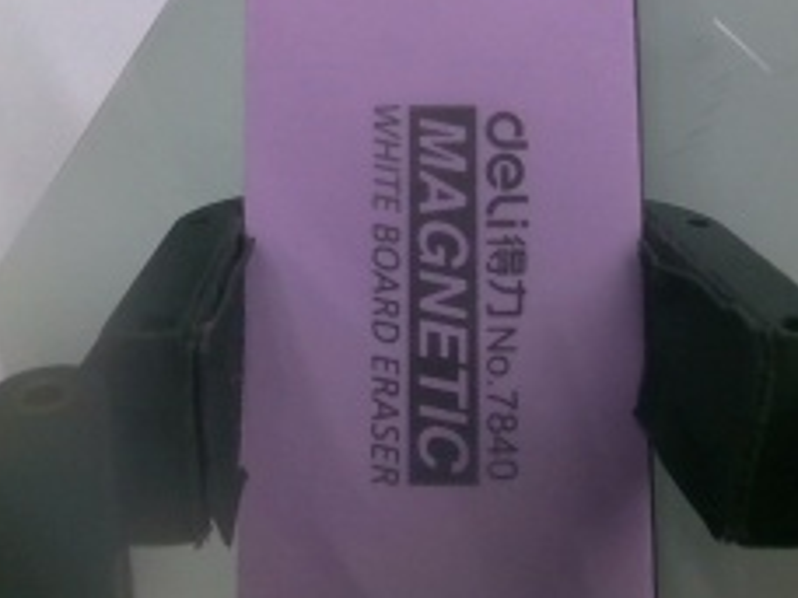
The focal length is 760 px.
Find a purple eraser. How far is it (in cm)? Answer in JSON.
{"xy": [446, 452], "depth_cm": 8.1}
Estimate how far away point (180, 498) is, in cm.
7.0
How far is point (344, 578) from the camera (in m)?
0.081
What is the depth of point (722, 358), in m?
0.070
